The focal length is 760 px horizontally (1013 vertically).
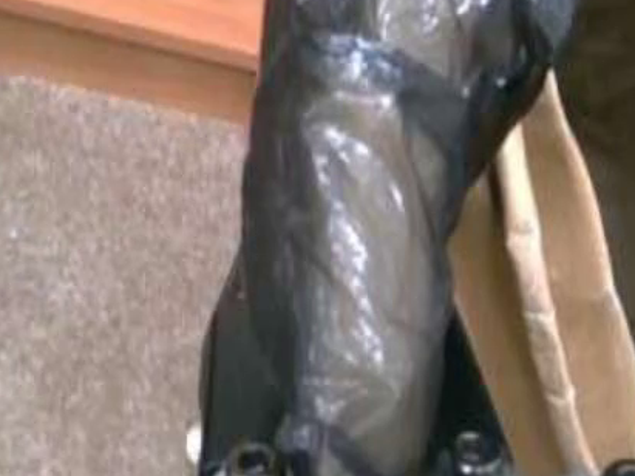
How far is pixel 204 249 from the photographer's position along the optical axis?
59.6cm

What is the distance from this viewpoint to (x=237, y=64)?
24.48 inches

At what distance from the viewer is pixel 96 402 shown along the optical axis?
0.516 meters

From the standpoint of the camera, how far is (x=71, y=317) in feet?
1.774

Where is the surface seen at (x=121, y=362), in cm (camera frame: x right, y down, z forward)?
(-14.2, 6.7, 53.5)

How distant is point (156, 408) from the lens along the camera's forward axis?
20.64 inches

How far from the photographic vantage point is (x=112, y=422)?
20.13 inches

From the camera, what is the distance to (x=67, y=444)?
496mm

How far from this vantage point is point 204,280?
580 mm

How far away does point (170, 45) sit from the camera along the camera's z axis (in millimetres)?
608

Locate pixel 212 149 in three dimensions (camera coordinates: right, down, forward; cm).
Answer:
(-9.2, -5.7, 64.7)

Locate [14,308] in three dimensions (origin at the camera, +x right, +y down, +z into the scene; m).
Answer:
(-0.220, 0.038, 0.533)
